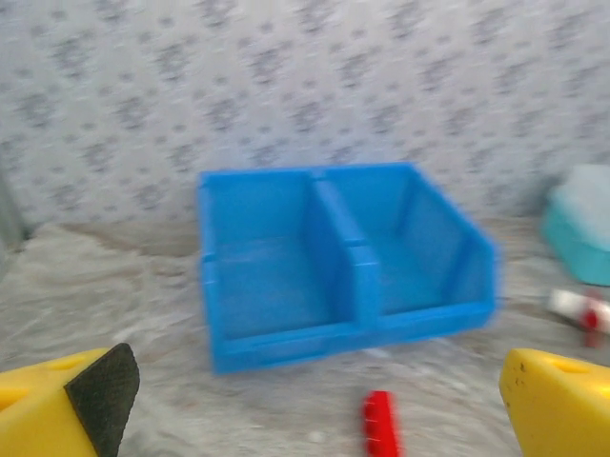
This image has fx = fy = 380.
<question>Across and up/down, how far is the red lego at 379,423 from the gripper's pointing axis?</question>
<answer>The in-plane displacement from the gripper axis to the red lego at 379,423 amounts to 0.057 m right and 0.213 m down.</answer>
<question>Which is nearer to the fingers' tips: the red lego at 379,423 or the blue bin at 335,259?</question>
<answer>Go with the red lego.</answer>
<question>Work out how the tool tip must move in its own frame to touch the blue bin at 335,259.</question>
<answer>It's 0.024 m right, 0.136 m down and 0.288 m forward in the gripper's frame.</answer>
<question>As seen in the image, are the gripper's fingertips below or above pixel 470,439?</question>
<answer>In the image, the gripper's fingertips are above pixel 470,439.</answer>
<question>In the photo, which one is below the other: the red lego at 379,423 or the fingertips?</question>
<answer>In the photo, the red lego at 379,423 is below the fingertips.</answer>
